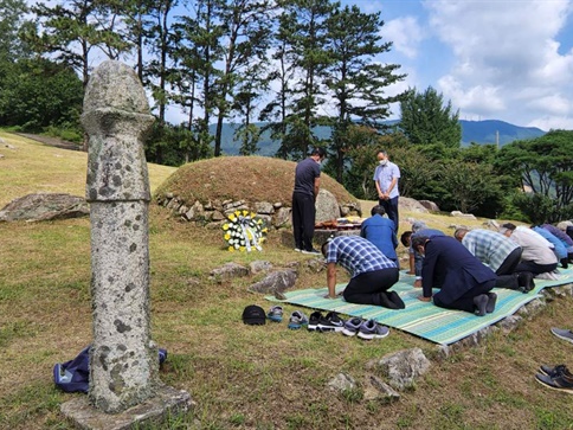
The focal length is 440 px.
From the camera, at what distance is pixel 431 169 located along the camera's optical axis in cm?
3113

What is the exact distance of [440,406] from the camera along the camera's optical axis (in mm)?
3585

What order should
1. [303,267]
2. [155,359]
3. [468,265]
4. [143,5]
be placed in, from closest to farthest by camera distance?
1. [155,359]
2. [468,265]
3. [303,267]
4. [143,5]

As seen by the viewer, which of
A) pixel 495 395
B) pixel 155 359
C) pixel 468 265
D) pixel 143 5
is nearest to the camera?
pixel 155 359

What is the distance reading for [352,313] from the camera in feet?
17.4

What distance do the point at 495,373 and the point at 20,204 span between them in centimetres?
1008

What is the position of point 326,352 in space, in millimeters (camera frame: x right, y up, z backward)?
(383, -1318, -4170)

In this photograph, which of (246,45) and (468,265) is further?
(246,45)

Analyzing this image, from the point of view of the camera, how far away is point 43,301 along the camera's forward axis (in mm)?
5775

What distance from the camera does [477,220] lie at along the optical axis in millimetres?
22345

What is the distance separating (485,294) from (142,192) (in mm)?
4394

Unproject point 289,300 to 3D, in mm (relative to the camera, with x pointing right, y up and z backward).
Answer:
(45, -1193, -6103)

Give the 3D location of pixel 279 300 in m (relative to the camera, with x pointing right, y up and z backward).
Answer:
(-0.09, -1.20, -6.16)

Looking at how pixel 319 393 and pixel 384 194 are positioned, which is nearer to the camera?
pixel 319 393

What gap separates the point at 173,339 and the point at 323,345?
1.52m

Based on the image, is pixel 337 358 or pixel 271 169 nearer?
pixel 337 358

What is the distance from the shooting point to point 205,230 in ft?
33.8

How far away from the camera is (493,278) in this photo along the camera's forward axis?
5366 mm

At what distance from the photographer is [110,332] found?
2.90 metres

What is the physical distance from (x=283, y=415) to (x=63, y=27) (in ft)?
86.5

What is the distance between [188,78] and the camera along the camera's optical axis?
95.7 ft

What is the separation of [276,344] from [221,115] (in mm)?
26027

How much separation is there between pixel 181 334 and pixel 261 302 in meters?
1.66
